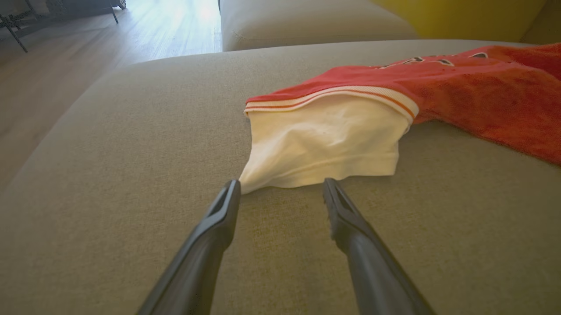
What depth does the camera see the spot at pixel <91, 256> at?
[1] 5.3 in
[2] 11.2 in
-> [1] 5.3 in
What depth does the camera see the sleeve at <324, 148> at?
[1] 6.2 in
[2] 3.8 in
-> [1] 6.2 in
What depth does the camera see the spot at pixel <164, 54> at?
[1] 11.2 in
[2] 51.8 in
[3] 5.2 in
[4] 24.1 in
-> [2] 51.8 in
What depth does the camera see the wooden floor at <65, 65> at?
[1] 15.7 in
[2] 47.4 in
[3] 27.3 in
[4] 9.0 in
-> [2] 47.4 in
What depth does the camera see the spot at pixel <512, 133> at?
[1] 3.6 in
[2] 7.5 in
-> [2] 7.5 in
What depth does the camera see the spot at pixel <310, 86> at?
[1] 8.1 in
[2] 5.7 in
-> [1] 8.1 in
